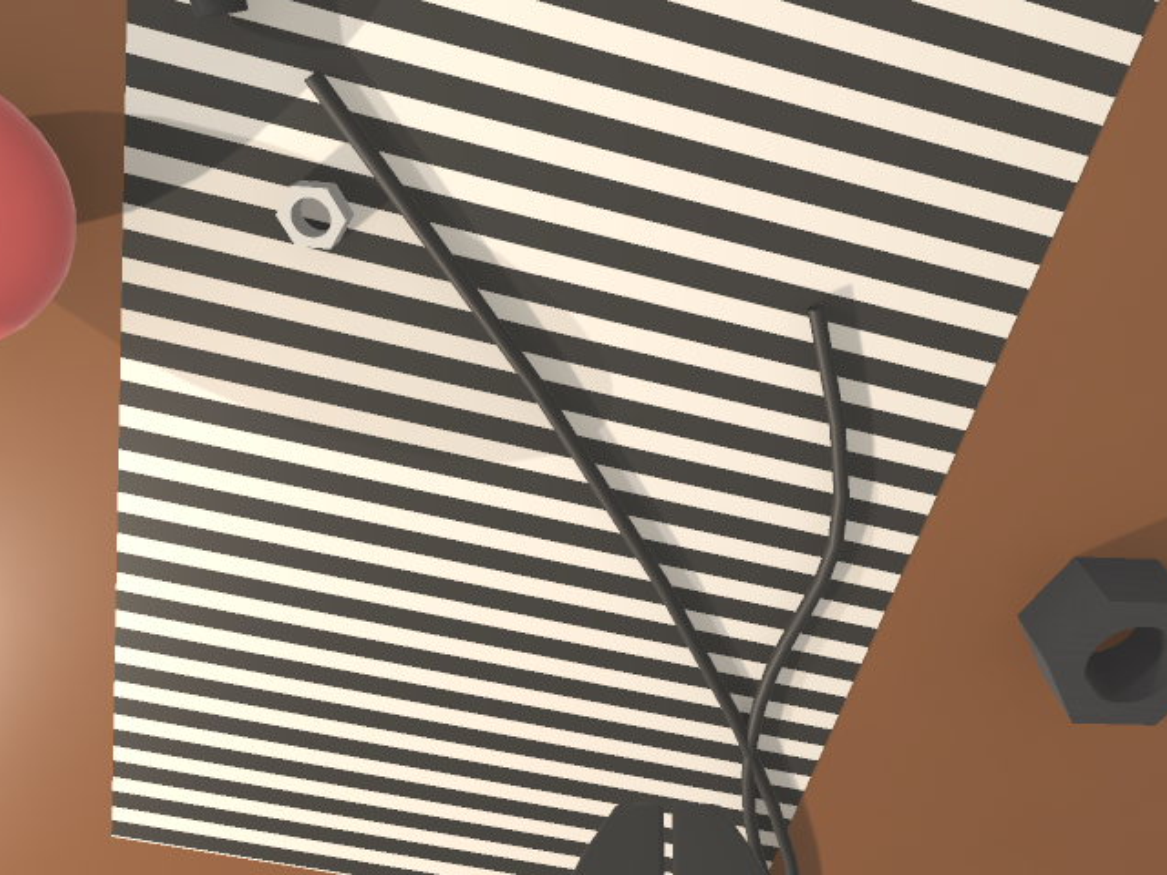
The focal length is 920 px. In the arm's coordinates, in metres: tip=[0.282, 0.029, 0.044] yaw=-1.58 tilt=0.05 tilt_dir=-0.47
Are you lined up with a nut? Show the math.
Nut: pixel (296, 219)
Going straight down, the gripper lands at: (651, 446)
Offset right in the picture ≈ -0.076 m
Offset up in the picture ≈ 0.058 m
Picture right, in the arm's axes = (cos(yaw), sin(yaw)) = (cos(-1.58), sin(-1.58)) = (-0.009, -1.000)
Picture up, in the arm's axes = (-sin(yaw), cos(yaw)) = (1.000, -0.009)
Move = offset right × picture right + offset up × picture up = -0.076 × (-0.009, -1.000) + 0.058 × (1.000, -0.009) = (0.059, 0.075) m
Goal = tip + move = (0.282, 0.029) + (0.059, 0.075) = (0.341, 0.104) m
Length of the move = √(0.059² + 0.075²) = 0.095 m
Lined up (within 0.02 m)? 0.095 ≥ 0.02, so no
